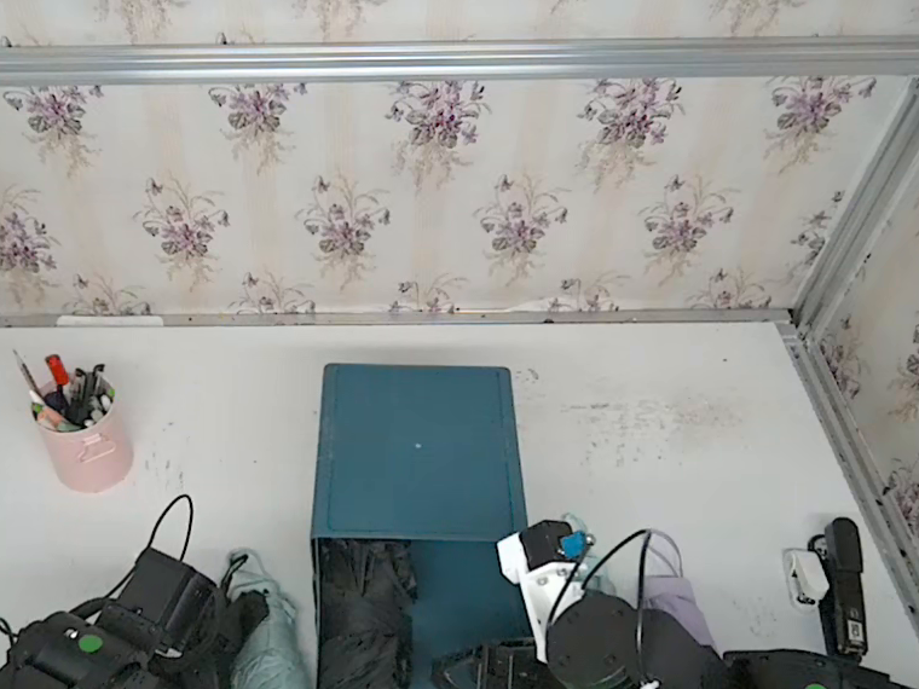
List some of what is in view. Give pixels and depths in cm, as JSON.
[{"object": "black stapler device", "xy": [827, 575], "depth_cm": 93.9}]
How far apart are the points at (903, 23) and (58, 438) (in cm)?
103.3
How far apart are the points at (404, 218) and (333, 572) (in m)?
0.56
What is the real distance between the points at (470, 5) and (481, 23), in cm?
2.5
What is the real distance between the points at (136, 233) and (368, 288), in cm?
32.2
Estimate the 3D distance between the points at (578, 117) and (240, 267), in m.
0.48
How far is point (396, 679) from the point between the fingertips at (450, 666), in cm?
6.0
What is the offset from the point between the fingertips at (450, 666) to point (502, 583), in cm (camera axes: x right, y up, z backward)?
3.2, 7.2, 4.6
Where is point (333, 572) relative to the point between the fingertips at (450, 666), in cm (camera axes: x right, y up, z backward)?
-9.1, 5.4, -8.9
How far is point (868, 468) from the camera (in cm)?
113.8
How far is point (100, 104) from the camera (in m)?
1.03
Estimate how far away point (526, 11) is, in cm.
95.1
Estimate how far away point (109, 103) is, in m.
1.03
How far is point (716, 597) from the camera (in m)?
0.95
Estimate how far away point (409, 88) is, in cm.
102.9
